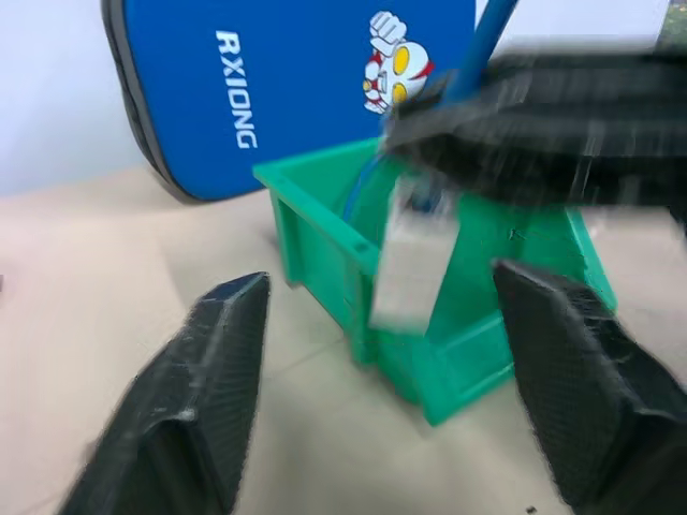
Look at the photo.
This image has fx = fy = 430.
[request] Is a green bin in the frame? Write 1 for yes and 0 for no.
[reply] 1
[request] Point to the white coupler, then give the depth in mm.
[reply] (410, 269), 107 millimetres
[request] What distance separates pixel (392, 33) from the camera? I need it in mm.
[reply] Roughly 403 millimetres.
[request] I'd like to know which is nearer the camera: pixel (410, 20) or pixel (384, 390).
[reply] It's pixel (384, 390).
